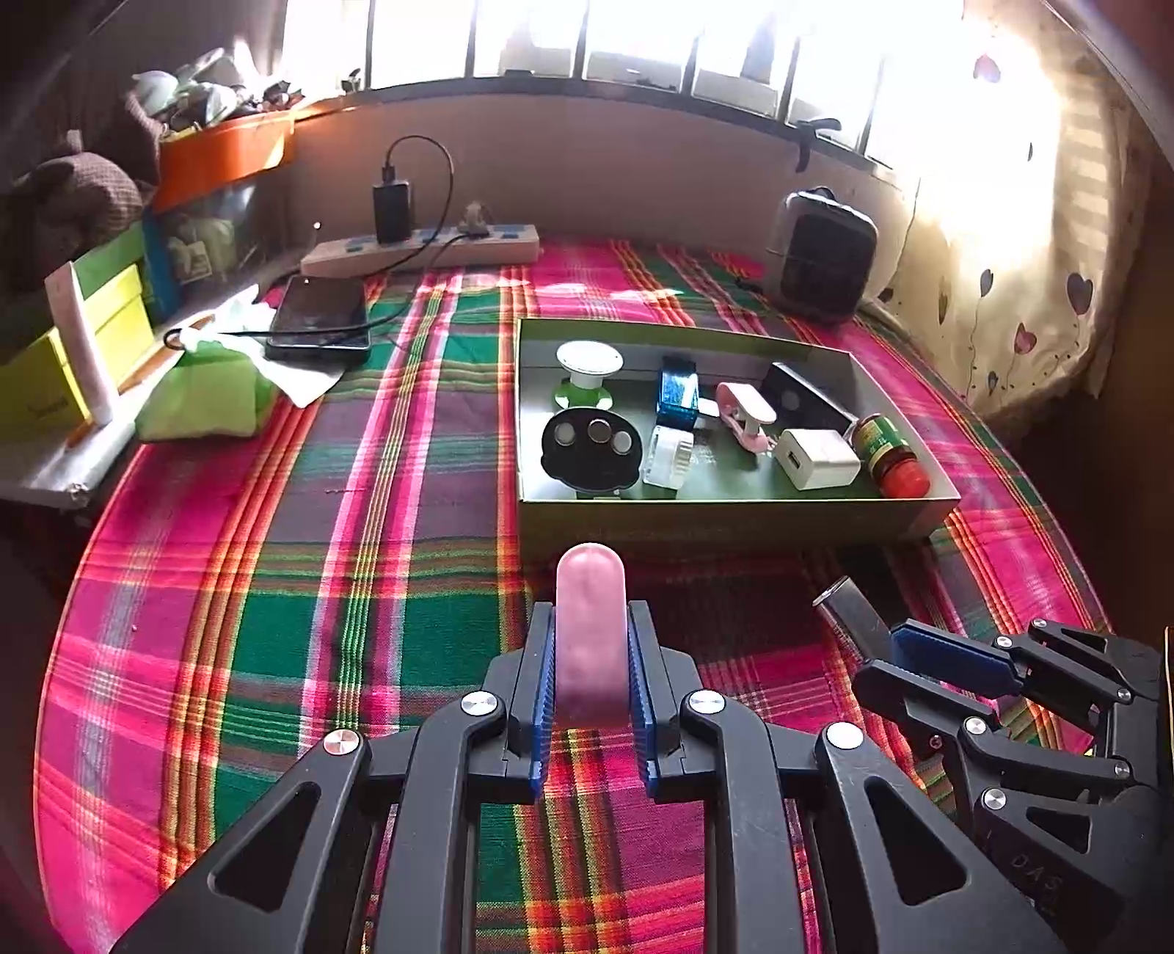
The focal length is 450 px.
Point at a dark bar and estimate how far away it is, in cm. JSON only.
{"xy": [852, 613], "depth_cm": 13.7}
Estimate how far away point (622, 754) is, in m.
0.135
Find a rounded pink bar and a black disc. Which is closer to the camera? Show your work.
Rounded pink bar: at (589, 624), depth ≈ 10.8 cm
Black disc: at (591, 452), depth ≈ 20.4 cm
Compare the depths: 10.8 < 20.4
Closer: rounded pink bar
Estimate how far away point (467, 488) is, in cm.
20.6
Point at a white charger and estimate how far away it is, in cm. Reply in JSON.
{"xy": [815, 459], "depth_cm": 21.4}
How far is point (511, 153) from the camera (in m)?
0.447
